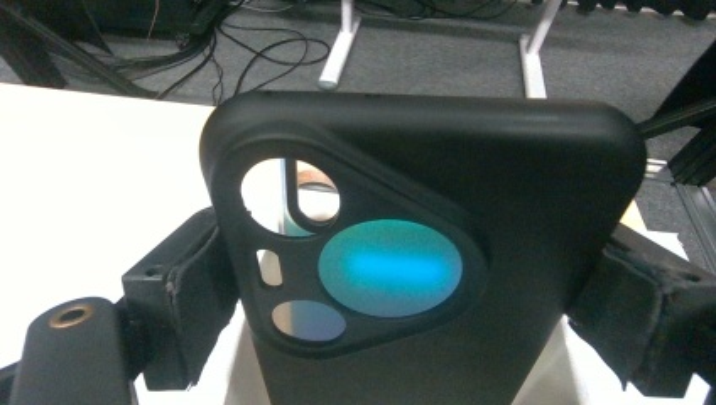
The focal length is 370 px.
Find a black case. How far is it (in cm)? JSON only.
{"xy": [510, 172], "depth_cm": 6.2}
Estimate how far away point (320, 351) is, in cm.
8.7
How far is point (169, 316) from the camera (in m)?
0.066
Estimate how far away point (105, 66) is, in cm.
123.6
